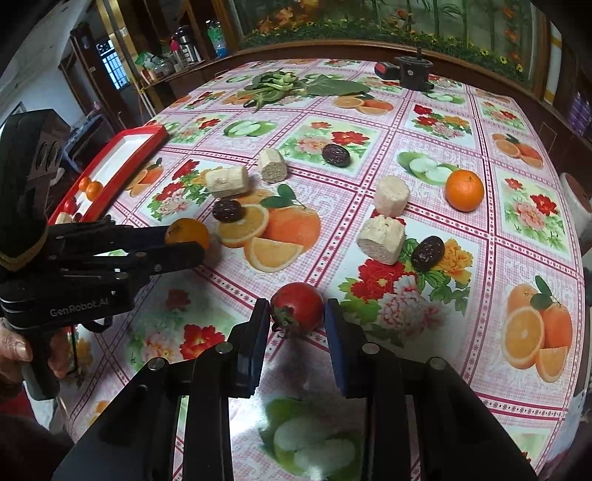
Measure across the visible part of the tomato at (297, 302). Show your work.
Actual span ≈ 2.7 cm
Edges: (297, 282), (297, 333)
Span in pixels = 333 − 282 = 51 px
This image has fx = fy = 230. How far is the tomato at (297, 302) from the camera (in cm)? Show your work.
Distance from the camera = focal length × actual span ÷ span in pixels = 230 × 2.7 ÷ 51 = 12.2 cm
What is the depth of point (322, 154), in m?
0.206
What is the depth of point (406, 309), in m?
0.128
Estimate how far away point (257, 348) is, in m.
0.083
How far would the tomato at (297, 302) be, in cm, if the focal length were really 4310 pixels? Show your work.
Distance from the camera = focal length × actual span ÷ span in pixels = 4310 × 2.7 ÷ 51 = 228.2 cm
